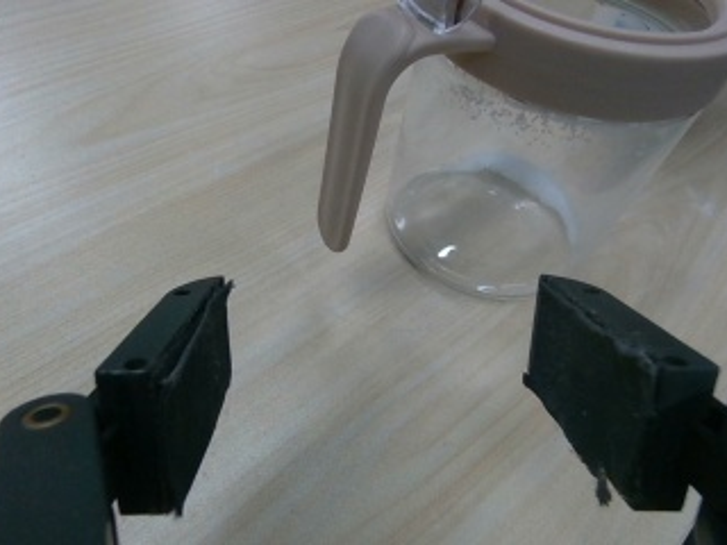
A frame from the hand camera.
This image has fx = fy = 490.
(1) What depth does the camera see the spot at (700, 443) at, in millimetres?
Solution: 67 mm
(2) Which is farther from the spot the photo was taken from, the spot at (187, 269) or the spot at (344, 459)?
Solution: the spot at (187, 269)
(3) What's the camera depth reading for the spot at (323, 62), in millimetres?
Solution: 262 mm
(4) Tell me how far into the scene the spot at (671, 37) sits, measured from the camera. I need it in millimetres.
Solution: 105 mm
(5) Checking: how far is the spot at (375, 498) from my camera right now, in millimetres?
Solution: 131 mm
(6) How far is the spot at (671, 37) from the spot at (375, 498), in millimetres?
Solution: 127 mm
